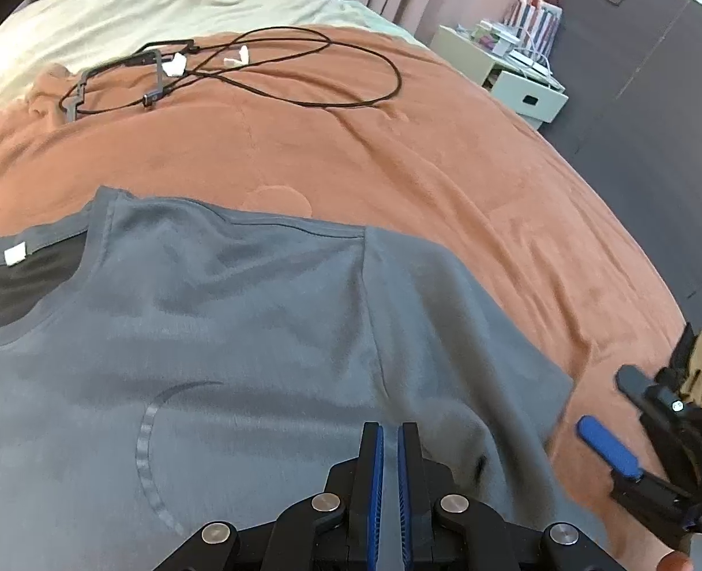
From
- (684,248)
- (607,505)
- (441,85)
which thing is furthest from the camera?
(684,248)

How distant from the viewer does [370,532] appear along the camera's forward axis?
0.204 feet

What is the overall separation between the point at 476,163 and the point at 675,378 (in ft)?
0.975

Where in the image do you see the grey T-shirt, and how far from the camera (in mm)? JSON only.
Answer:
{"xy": [185, 356], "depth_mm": 181}

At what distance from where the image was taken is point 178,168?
25.4 centimetres

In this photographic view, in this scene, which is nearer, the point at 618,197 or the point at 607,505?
the point at 607,505

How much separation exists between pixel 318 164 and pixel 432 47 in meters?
1.182

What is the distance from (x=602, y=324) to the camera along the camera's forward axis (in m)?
0.268

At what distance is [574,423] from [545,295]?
0.116 meters

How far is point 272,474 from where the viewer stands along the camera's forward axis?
0.154 metres

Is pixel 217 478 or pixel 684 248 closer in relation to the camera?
pixel 217 478

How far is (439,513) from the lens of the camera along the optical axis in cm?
6.4

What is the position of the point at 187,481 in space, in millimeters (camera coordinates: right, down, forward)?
(-84, 92, 142)

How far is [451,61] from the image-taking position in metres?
1.046

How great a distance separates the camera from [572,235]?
33.0 centimetres

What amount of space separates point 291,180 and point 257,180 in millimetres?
27

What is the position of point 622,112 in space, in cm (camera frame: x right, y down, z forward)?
(92.7, -67.5, 88.1)

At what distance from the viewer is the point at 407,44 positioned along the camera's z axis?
20.57 inches
